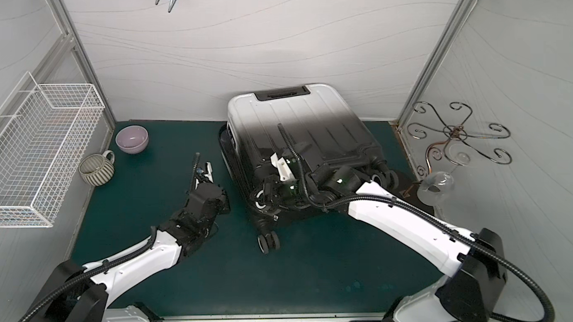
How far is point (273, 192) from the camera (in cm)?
67.6
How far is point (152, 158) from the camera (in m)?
1.17
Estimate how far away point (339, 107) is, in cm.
99.4
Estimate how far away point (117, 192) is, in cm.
106.6
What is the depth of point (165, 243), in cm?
57.4
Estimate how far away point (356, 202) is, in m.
0.53
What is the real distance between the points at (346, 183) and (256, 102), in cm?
50.8
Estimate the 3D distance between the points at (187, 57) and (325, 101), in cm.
49.1
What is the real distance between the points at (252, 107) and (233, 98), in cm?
7.5
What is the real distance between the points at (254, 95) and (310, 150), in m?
0.47
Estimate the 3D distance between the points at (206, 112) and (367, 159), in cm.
65.6
